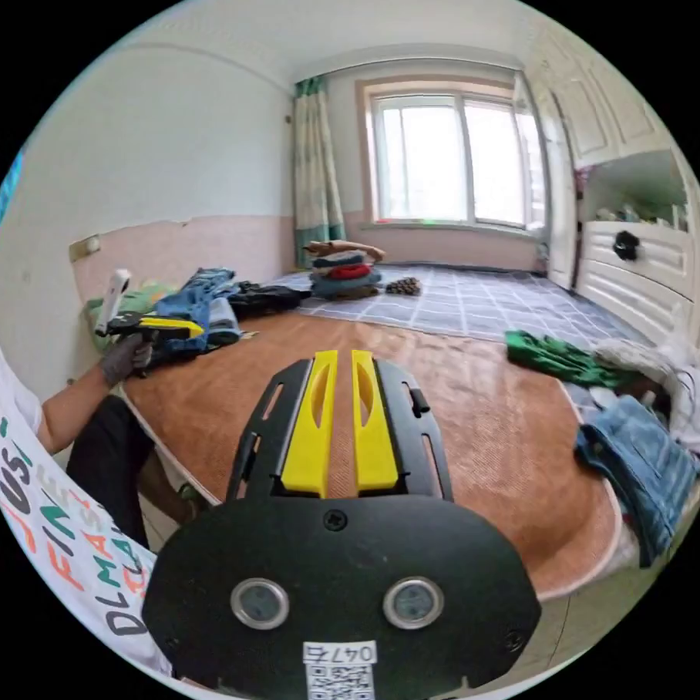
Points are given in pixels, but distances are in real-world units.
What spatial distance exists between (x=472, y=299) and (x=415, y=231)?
1854 mm

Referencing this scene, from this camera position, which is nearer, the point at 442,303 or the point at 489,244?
the point at 442,303

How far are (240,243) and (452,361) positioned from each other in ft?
8.610

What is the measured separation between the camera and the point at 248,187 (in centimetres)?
214.5

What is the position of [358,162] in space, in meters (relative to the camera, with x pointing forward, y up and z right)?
(2.559, 2.818, 0.120)

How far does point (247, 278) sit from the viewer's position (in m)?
2.431

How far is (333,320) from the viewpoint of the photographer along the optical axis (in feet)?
3.894

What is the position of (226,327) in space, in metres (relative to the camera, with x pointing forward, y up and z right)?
(1.008, 0.121, -0.635)

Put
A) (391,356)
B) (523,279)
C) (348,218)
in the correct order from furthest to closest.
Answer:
(348,218) → (523,279) → (391,356)

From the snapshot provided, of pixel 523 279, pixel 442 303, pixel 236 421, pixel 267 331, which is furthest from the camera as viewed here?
pixel 523 279

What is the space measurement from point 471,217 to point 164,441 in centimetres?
394.8

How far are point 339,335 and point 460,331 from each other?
1.978ft

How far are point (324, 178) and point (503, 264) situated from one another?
9.465ft

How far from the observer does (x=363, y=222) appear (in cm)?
297.3

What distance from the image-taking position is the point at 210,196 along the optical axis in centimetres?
172.5

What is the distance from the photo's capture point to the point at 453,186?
2.531 meters

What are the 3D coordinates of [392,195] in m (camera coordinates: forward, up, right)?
(2.895, 2.434, 0.670)

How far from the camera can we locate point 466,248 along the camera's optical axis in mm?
2657

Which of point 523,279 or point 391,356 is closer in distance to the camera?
point 391,356

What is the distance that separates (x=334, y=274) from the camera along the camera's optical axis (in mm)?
1426

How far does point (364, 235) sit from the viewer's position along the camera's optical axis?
3.062 metres

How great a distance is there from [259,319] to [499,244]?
3.207 meters

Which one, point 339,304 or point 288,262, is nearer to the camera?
point 339,304
